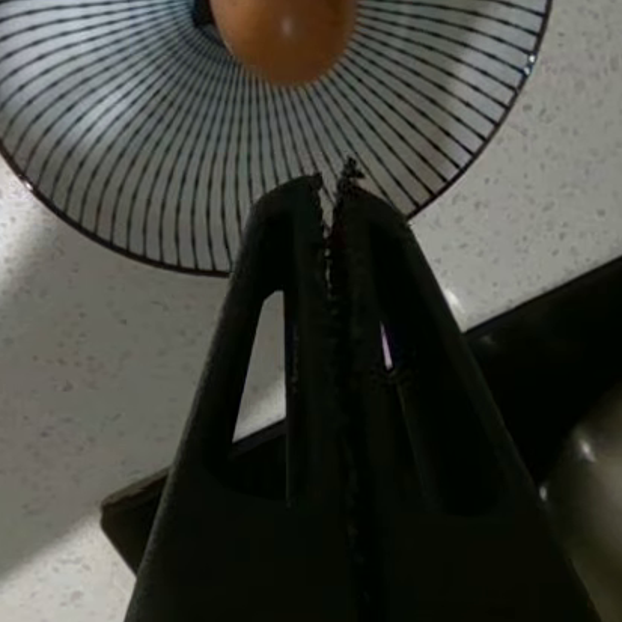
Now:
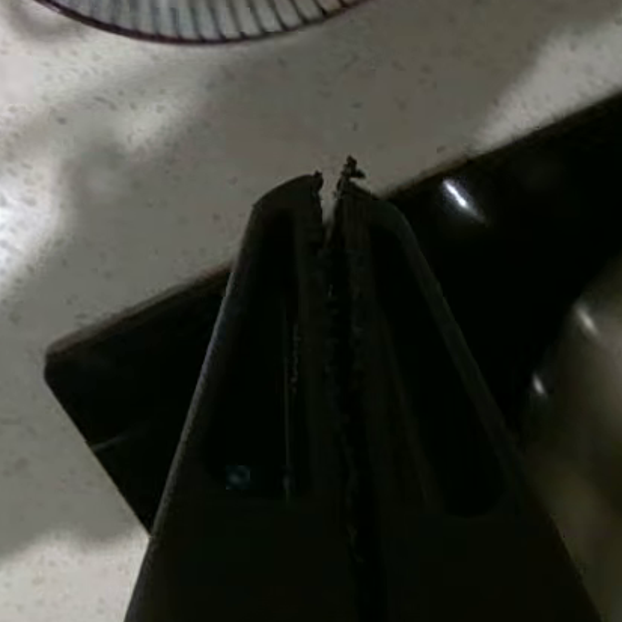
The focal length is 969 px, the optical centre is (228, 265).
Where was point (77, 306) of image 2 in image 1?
[131, 467]
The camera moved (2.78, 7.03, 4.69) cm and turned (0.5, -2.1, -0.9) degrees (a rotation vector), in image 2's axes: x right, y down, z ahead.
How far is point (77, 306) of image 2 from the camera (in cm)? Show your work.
Same point in image 1: (131, 467)
Lens distortion: small
Corrected for the turn = (131, 467) rotated by (-0.5, 2.1, 0.9) degrees = (163, 474)
Parallax in y = 474 − 306 = 168 px
Pixels from centre = 474 − 265 = 209 px
Depth = (focal length × move down − pixels from centre × move ahead) ÷ parallax = (969 × 7.03 − 209 × 4.69) ÷ 168 = (6812.07 − 980.21) ÷ 168 = 5831.86 ÷ 168 = 34.7 cm
